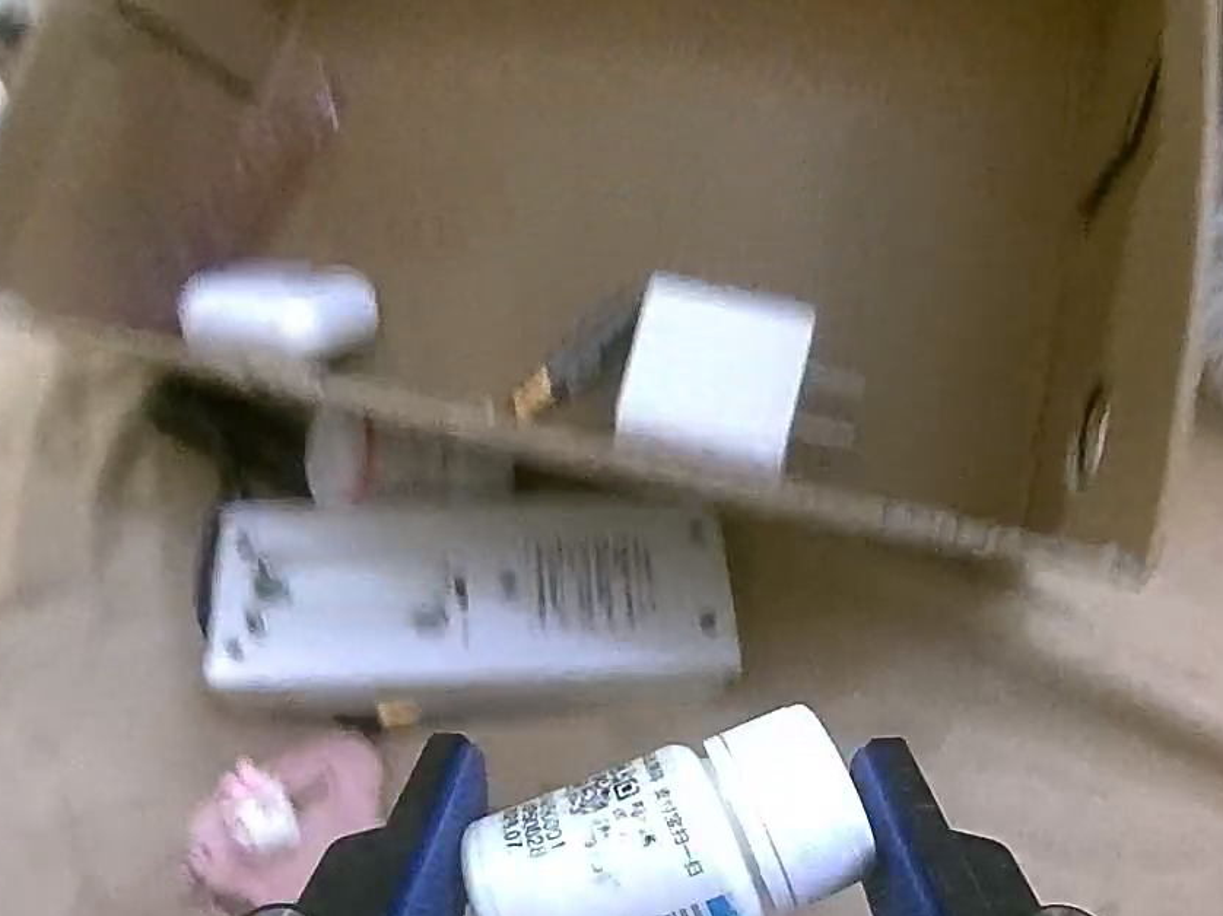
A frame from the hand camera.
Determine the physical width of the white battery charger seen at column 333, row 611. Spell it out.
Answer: five centimetres
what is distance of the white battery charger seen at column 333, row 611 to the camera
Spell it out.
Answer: nineteen centimetres
